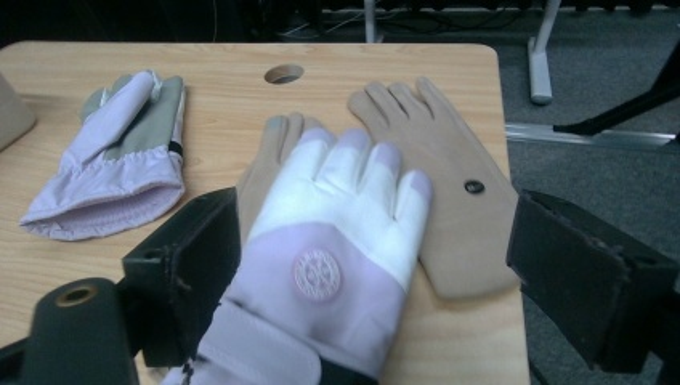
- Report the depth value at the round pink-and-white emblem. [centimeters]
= 18.6
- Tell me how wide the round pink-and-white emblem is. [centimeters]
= 2.5
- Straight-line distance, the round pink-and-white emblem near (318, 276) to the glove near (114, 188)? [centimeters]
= 18.9
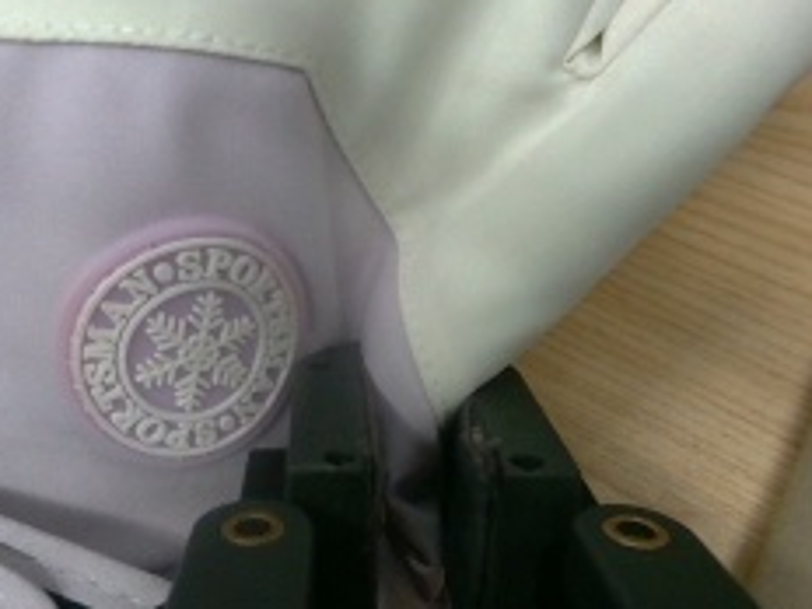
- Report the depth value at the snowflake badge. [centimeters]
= 8.3
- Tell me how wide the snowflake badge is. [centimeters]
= 2.5
